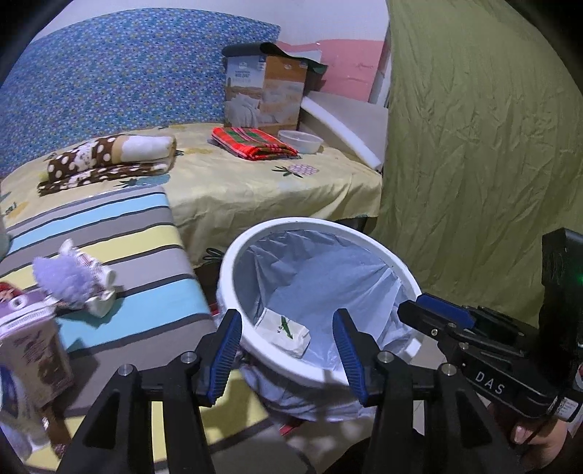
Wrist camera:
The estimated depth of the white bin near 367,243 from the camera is 0.324 m.
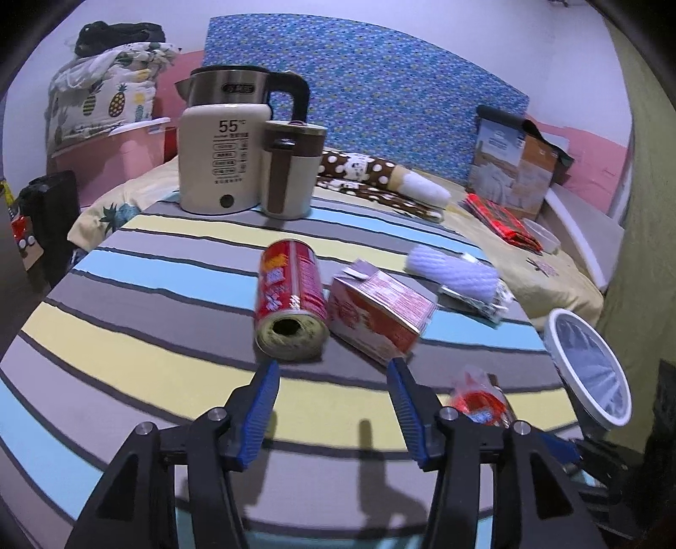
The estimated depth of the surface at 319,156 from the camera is 0.314 m.
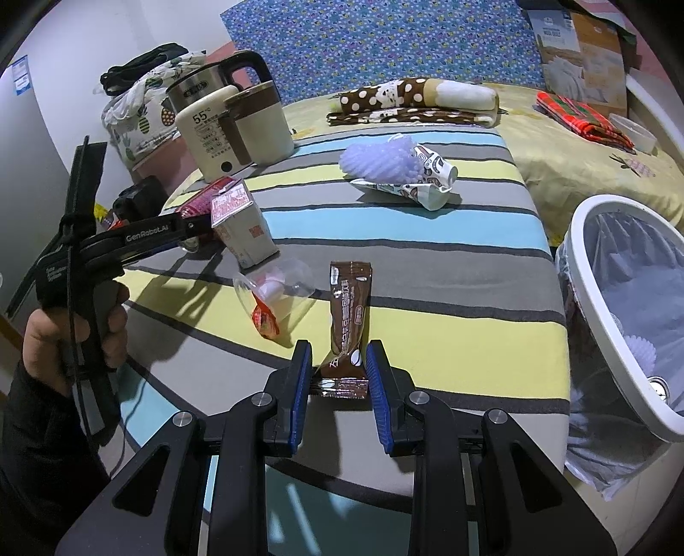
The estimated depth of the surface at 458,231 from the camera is 0.175 m.
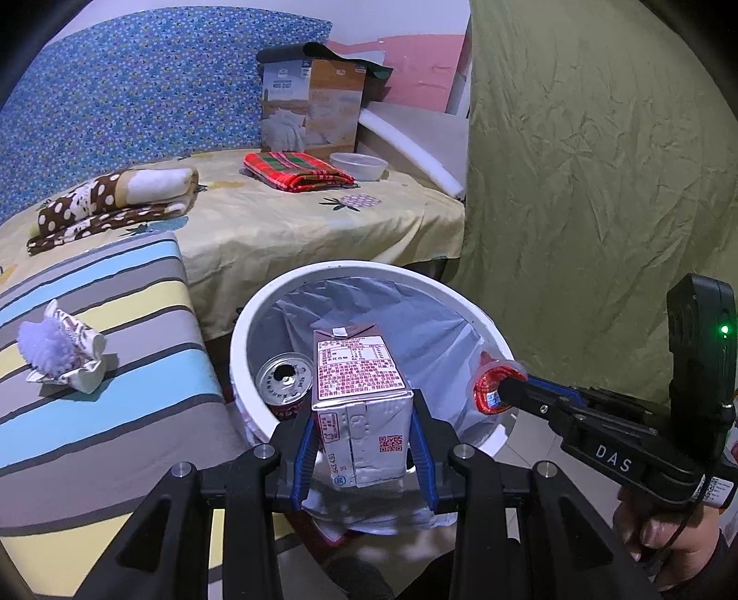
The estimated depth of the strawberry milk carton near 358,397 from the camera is 0.099 m.
